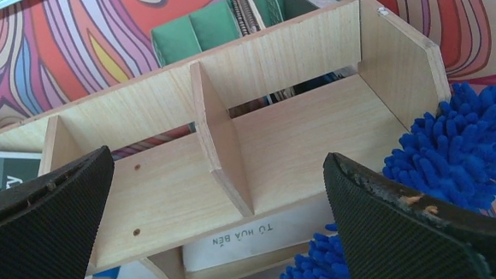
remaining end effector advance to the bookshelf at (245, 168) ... 12 cm
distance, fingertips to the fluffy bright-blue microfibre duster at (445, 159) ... 19 cm
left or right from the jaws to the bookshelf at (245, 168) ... right
